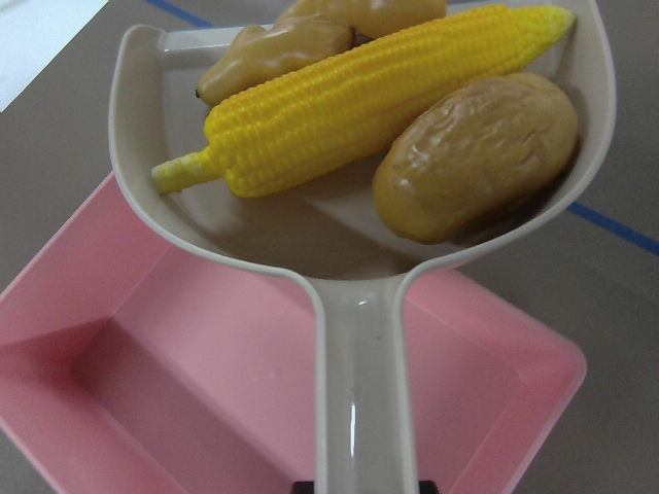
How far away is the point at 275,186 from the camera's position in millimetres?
186

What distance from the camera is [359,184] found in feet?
0.645

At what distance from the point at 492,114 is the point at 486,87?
1.1 cm

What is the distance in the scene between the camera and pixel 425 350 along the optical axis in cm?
35.7

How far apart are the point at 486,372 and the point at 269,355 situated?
164 millimetres

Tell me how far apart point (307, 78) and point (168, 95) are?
0.088 meters

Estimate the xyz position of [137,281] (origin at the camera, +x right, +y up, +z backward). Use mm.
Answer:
(-167, -27, -415)

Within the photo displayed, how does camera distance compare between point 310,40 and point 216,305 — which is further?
point 216,305

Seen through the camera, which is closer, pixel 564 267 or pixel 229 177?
pixel 229 177

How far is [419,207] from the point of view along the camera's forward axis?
0.546ft

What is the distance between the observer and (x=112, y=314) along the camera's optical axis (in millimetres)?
411

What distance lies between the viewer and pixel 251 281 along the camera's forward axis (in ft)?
1.310

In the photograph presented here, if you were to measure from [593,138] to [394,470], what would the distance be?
13.4 centimetres

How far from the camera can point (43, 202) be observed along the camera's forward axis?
1.542 ft

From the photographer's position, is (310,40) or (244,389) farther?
(244,389)

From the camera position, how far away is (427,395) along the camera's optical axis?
1.139ft

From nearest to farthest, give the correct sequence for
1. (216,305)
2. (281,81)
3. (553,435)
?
1. (281,81)
2. (553,435)
3. (216,305)

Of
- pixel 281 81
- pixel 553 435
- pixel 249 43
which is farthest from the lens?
pixel 553 435

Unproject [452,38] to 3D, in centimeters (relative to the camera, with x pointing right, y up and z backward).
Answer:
(4.6, 7.9, -17.8)

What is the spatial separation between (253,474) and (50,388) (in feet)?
0.563

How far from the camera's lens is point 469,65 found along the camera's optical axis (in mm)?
178

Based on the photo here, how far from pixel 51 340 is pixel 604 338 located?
41.7 cm

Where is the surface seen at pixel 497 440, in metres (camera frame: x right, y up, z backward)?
(0.109, -0.124, -0.310)
